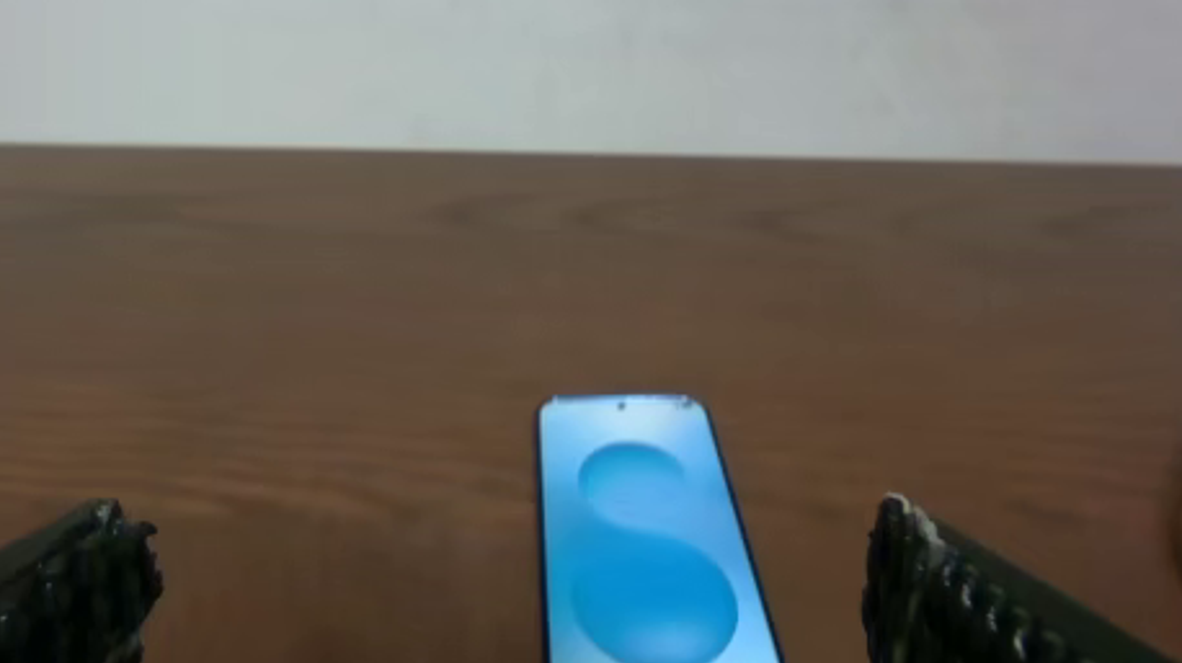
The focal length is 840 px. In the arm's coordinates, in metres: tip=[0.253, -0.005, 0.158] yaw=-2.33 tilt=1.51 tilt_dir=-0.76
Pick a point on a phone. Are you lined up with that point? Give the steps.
Phone: pixel (661, 656)
Where the gripper would land, going straight down: below the picture
Error right in the picture ≈ 0.048 m
Error up in the picture ≈ 0.102 m
Picture right, in the arm's axes = (cos(yaw), sin(yaw)) = (cos(-2.33), sin(-2.33)) = (-0.688, -0.725)
Picture up, in the arm's axes = (-sin(yaw), cos(yaw)) = (0.725, -0.688)
Move = error right · picture right + error up · picture up = 0.048 · (-0.688, -0.725) + 0.102 · (0.725, -0.688) = (0.041, -0.105) m
Target = tip + move = (0.253, -0.005) + (0.041, -0.105) = (0.294, -0.110) m
Distance to move = √(0.041² + (-0.105)²) = 0.113 m
Lined up (within 0.02 m)? 0.113 ≥ 0.02, so no
